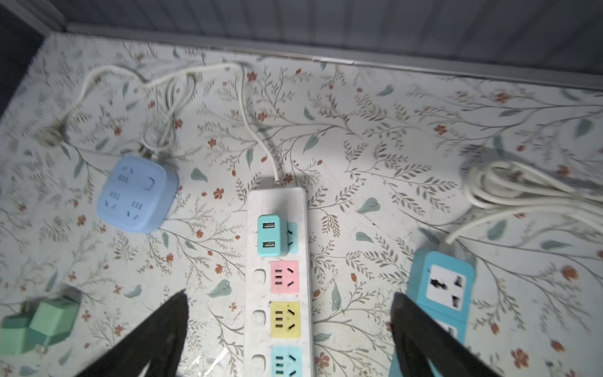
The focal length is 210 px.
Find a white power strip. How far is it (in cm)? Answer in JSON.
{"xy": [275, 356], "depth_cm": 23.2}
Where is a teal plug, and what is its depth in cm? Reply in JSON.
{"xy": [271, 226], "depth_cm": 22.2}
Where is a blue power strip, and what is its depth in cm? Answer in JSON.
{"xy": [442, 276], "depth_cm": 22.6}
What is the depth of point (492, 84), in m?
0.297
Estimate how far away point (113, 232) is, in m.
0.331
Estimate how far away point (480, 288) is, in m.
0.244
